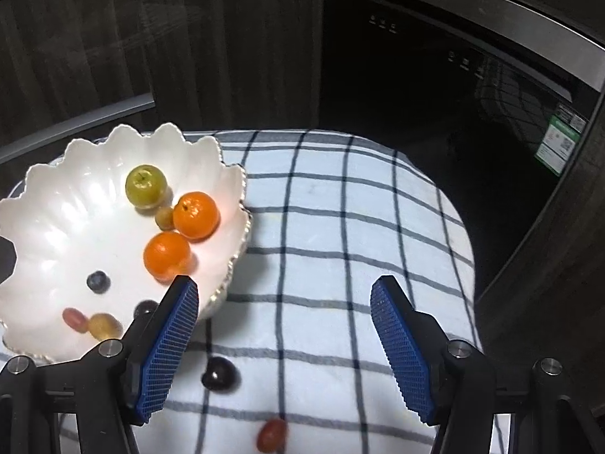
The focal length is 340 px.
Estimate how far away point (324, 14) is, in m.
0.682
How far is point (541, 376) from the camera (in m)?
0.058
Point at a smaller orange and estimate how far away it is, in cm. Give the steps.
Location: (197, 216)
Opposite edges: (177, 202), (215, 228)
Size in the image = √((215 - 177)² + (228 - 202)²) = 46 px
Real size ≈ 4.4 cm
Distance = focal length × real size / size in the image = 340 × 4.4 / 46 = 32.5 cm
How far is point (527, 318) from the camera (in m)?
0.421
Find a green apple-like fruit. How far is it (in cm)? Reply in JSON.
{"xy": [145, 183], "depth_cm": 33.3}
